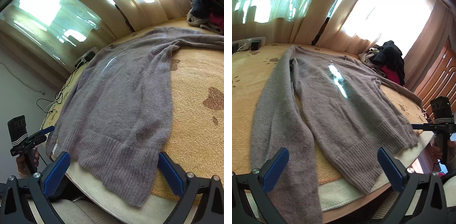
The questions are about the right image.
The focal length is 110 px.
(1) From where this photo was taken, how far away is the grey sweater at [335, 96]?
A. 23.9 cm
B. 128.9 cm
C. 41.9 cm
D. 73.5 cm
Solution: A
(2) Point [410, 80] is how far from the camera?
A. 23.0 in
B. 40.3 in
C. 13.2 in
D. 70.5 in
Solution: B
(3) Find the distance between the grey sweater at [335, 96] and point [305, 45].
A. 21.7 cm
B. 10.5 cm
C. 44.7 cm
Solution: C
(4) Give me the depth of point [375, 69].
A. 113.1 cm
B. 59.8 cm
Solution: B
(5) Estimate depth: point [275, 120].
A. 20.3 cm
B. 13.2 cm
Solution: B
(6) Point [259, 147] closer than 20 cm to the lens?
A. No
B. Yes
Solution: B
